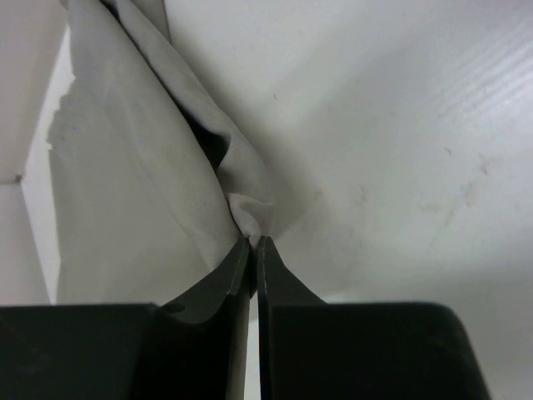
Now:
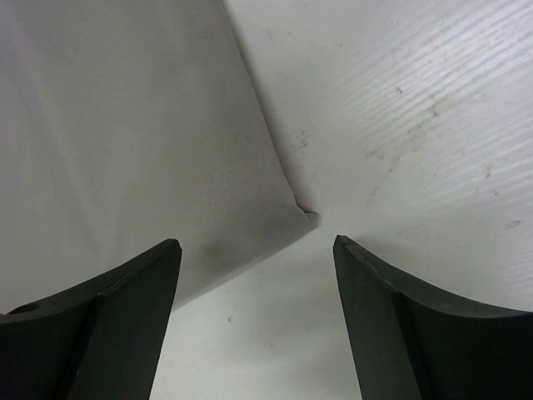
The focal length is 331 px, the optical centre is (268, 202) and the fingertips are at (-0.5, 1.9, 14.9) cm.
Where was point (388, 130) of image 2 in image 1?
[441, 186]
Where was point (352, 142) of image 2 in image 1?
[408, 197]
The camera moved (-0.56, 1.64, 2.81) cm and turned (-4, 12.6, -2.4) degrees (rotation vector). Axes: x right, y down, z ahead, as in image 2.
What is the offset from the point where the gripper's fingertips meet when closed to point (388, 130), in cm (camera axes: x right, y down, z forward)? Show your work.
Same point in image 1: (441, 186)
Lens distortion: small
Corrected for the turn = (441, 186) rotated by (4, -12.6, 2.4) degrees = (358, 170)
Parallax in y = 170 - 130 = 40 px
Pixels from centre = 170 - 202 = -32 px
Depth = (focal length * move down - pixels from centre * move ahead) / parallax = (331 * 1.64 - (-32) * 2.81) / 40 = (542.84 - (-89.92)) / 40 = 632.76 / 40 = 15.8 cm
Right of the camera = (x - centre x) * depth / focal length = (388 - 268) * 15.8 / 331 = 5.7 cm
Down from the camera = (y - centre y) * depth / focal length = (130 - 202) * 15.8 / 331 = -3.4 cm
From the fingertips = (right, down, depth) - fingertips = (5.7, -3.4, 15.8) - (-0.5, 1.9, 14.9) = (6.2, -5.3, 0.9) cm
If I closed now, would that point be between the fingertips? no
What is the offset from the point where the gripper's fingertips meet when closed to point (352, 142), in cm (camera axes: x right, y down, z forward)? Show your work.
Same point in image 1: (408, 197)
Lens distortion: small
Corrected for the turn = (408, 197) rotated by (4, -12.6, 2.4) degrees = (329, 179)
Parallax in y = 179 - 142 = 37 px
Pixels from centre = 179 - 202 = -23 px
Depth = (focal length * move down - pixels from centre * move ahead) / parallax = (331 * 1.64 - (-23) * 2.81) / 37 = (542.84 - (-64.63)) / 37 = 607.47 / 37 = 16.4 cm
Right of the camera = (x - centre x) * depth / focal length = (352 - 268) * 16.4 / 331 = 4.2 cm
Down from the camera = (y - centre y) * depth / focal length = (142 - 202) * 16.4 / 331 = -3.0 cm
From the fingertips = (right, down, depth) - fingertips = (4.2, -3.0, 16.4) - (-0.5, 1.9, 14.9) = (4.7, -4.9, 1.5) cm
If I closed now, would that point be between the fingertips? no
